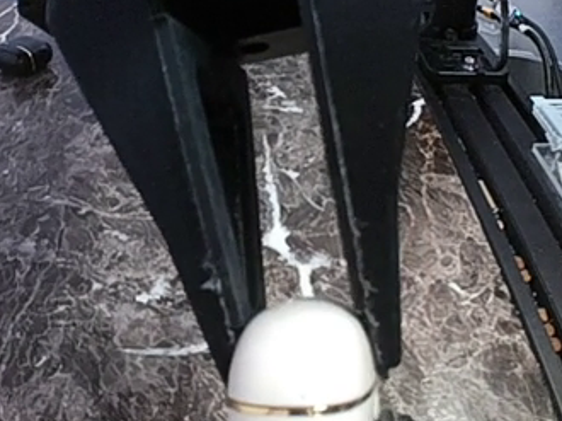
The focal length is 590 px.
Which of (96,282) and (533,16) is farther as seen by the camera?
(533,16)

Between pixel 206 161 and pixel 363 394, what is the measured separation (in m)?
0.045

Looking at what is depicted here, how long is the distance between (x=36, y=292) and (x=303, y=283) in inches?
5.11

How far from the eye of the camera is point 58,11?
0.090 meters

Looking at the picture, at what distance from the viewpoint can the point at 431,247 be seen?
29.6 centimetres

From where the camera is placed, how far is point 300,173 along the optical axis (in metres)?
0.347

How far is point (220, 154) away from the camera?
0.366ft

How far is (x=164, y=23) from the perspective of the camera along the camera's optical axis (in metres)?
0.088

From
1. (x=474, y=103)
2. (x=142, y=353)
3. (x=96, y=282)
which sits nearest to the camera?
(x=142, y=353)

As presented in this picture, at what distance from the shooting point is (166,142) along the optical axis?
0.306 ft

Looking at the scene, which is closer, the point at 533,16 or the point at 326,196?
the point at 326,196

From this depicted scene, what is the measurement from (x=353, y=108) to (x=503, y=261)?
22.9 cm

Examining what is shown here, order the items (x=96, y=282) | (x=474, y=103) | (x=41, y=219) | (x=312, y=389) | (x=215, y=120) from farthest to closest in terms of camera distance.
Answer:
1. (x=474, y=103)
2. (x=41, y=219)
3. (x=96, y=282)
4. (x=215, y=120)
5. (x=312, y=389)

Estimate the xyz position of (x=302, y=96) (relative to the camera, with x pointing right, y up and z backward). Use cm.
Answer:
(1.6, 8.3, -42.2)

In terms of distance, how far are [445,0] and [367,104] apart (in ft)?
1.415

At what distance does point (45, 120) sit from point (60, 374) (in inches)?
8.70

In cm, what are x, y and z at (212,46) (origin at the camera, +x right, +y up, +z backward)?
(-1.5, 3.4, -11.8)

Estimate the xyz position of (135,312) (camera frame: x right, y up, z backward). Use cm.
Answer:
(-6.7, -4.8, -26.1)

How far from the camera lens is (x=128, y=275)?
0.279 meters

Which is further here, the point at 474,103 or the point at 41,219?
the point at 474,103

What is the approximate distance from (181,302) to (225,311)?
0.570ft

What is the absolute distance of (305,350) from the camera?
8.4 centimetres

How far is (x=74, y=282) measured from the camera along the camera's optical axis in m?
0.274
